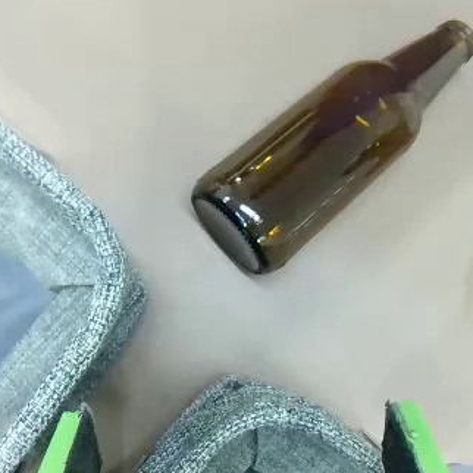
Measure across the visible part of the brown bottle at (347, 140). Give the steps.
Real span ≈ 5.1 cm
Endpoints: (305, 96), (378, 173)
Span in pixels = √((378 − 305)² + (173 − 96)²) = 106 px
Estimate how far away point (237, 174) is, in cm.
22.6
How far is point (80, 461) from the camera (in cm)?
12.1
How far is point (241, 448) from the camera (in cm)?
23.6
